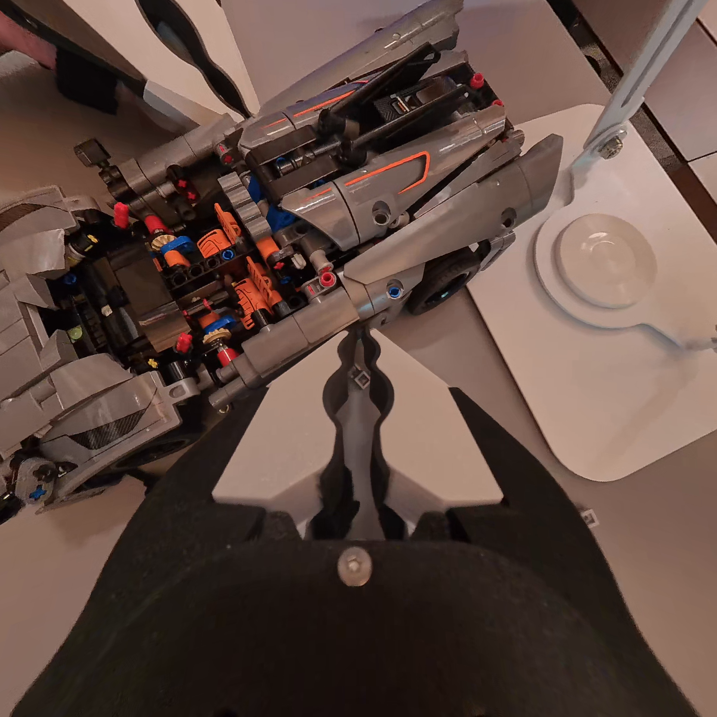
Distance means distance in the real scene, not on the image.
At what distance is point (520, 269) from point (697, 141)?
0.182 metres

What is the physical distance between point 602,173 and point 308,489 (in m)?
0.269

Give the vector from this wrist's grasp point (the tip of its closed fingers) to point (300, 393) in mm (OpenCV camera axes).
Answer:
(-18, 25, -61)

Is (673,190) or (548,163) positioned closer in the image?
(548,163)

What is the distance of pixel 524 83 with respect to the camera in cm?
22.3

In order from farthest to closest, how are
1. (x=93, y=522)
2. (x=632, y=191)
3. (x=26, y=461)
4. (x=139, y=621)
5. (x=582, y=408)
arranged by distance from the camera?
(x=632, y=191) > (x=582, y=408) > (x=93, y=522) > (x=26, y=461) > (x=139, y=621)

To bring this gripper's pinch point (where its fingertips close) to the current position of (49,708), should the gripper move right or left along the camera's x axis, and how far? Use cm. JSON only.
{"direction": "left", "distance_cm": 4.0}

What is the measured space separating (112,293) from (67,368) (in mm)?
36

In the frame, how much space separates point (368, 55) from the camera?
0.135m

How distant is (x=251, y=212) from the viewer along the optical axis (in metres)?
0.124

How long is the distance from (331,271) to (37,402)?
4.80 inches

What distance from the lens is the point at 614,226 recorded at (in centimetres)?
18.7

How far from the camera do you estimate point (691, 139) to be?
0.220 meters

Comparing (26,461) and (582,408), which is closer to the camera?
(26,461)

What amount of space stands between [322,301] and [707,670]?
26.0 centimetres

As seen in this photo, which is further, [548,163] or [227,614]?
[548,163]

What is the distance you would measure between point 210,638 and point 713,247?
0.317 m

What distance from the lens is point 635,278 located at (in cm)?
18.1

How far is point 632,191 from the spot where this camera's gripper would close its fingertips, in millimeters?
213

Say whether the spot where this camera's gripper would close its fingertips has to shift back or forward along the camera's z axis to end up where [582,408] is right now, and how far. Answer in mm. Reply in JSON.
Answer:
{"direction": "forward", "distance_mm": 19}

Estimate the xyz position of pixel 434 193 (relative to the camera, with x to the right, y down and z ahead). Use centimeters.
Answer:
(3.2, -7.0, 12.8)

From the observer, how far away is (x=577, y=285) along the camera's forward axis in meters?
0.177

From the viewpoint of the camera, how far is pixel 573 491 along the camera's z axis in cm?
16.5

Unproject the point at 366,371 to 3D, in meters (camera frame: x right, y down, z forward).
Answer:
(0.004, 0.007, 0.171)

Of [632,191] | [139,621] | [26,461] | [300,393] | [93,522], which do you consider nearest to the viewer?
[139,621]

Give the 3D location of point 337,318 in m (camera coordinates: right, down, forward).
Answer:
(-0.009, -0.017, 0.125)

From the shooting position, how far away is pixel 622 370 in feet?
0.581
